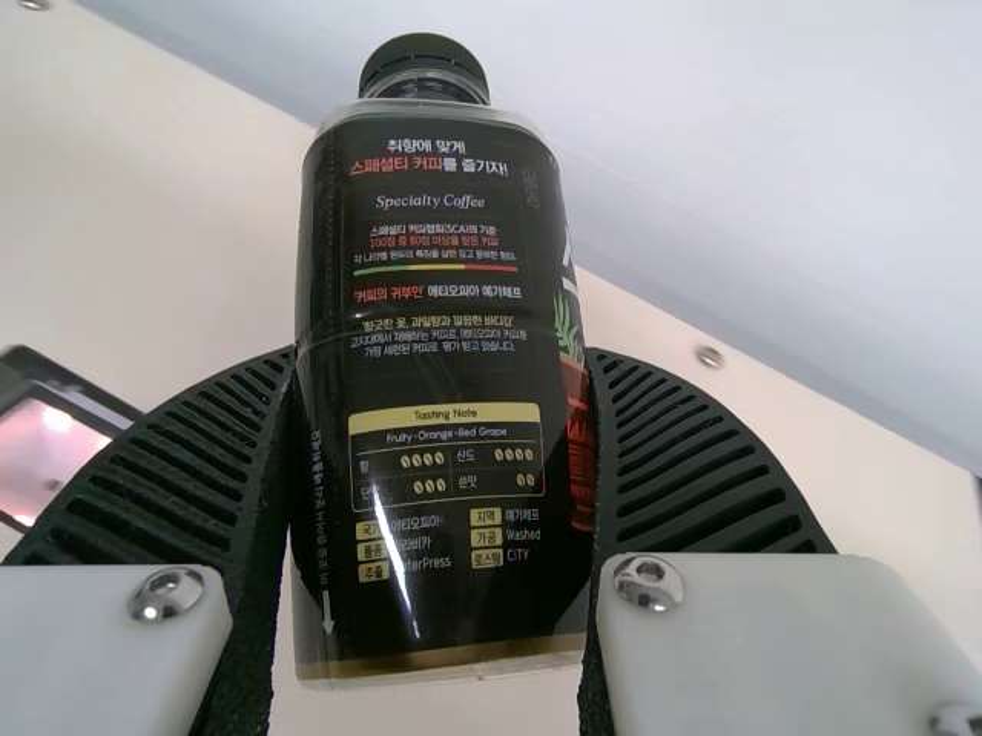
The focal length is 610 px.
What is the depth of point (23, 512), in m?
0.19
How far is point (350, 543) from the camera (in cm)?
9.1
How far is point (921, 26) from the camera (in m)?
0.26
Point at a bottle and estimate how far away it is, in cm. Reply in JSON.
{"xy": [441, 535], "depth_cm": 8.9}
